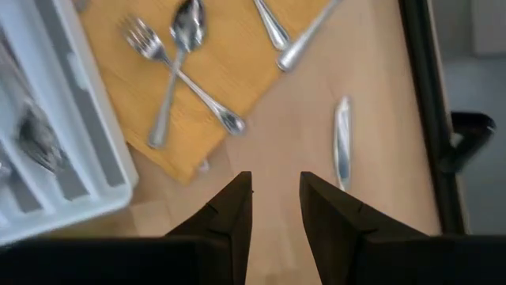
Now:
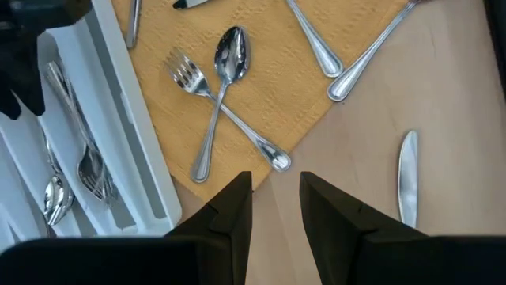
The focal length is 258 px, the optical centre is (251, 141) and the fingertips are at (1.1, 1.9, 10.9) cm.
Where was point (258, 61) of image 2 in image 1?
[214, 30]
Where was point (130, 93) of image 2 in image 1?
[84, 59]
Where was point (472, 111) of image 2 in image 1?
[389, 80]
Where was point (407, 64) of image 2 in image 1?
[341, 41]
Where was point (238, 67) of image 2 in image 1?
[195, 35]
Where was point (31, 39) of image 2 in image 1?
out of view
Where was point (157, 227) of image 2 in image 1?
[113, 196]
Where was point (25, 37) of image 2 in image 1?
out of view
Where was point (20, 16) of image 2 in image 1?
out of view
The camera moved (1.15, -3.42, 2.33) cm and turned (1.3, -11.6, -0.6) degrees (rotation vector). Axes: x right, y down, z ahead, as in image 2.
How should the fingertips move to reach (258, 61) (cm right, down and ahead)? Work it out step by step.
Match in image 1: (214, 30)
Lens distortion: small
Without the rotation = (214, 30) rotated by (-1.3, 11.6, 0.6) degrees = (268, 38)
Shift in y = 38 − 61 = -23 px
Pixels from centre = 38 − 141 = -103 px
Depth = (focal length × move down − pixels from centre × move ahead) / shift = (258 × (-3.42) − (-103) × 2.33) / (-23) = (-882.36 − (-239.99)) / (-23) = -642.37 / (-23) = 27.9 cm
Right of the camera = (x − centre x) × depth / focal length = (258 − 251) × 27.9 / 258 = 0.8 cm
Down from the camera = (y − centre y) × depth / focal length = (61 − 141) × 27.9 / 258 = -8.7 cm
From the fingertips = (right, down, depth) − fingertips = (0.8, -8.7, 27.9) − (1.1, 1.9, 10.9) = (-0.3, -10.6, 17.0) cm
Between the fingers? no
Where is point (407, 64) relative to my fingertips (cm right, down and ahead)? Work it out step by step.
Match in image 1: (341, 41)
Lens distortion: small
Without the rotation = (341, 41) rotated by (-1.3, 11.6, 0.6) degrees = (405, 39)
Shift in y = 39 − 64 = -25 px
Pixels from centre = 39 − 141 = -102 px
Depth = (focal length × move down − pixels from centre × move ahead) / shift = (258 × (-3.42) − (-102) × 2.33) / (-25) = (-882.36 − (-237.66)) / (-25) = -644.7 / (-25) = 25.8 cm
Right of the camera ≈ 15.8 cm
Down from the camera ≈ -7.8 cm
From the fingertips = (right, down, depth) − fingertips = (15.8, -7.8, 25.8) − (1.1, 1.9, 10.9) = (14.7, -9.7, 14.9) cm
Between the fingers? no
